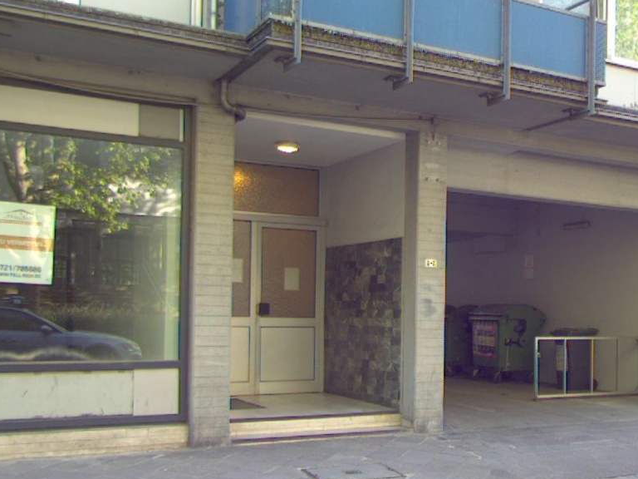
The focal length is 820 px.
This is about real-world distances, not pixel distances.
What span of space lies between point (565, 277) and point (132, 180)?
8.27 meters

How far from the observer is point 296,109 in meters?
8.93

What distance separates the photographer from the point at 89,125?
8163 millimetres

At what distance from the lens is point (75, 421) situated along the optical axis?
792cm

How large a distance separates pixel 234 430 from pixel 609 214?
8229 millimetres

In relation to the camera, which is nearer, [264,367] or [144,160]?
[144,160]

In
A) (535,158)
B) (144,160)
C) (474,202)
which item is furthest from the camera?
(474,202)

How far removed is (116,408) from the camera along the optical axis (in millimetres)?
8059

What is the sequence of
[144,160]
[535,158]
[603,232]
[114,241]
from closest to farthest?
[144,160] < [535,158] < [114,241] < [603,232]

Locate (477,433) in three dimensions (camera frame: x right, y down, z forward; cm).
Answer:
(178, 210, 896)

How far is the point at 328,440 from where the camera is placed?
8393 mm

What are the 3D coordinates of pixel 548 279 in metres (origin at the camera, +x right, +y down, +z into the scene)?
(4.41, 0.73, 15.28)

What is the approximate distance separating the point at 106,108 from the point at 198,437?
319 centimetres

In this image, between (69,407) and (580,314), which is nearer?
(69,407)

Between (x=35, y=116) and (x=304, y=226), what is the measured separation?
4.62 meters

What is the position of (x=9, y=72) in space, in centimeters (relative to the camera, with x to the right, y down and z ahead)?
(-277, -144, 795)

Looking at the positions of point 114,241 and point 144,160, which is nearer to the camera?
point 144,160

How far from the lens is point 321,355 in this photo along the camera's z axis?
11.5 metres

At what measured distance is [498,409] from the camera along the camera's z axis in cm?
1041

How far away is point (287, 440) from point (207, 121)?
3.23 metres

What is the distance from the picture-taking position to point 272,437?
846 centimetres

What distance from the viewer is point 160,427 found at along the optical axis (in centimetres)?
818

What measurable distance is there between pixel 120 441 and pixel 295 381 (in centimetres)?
372
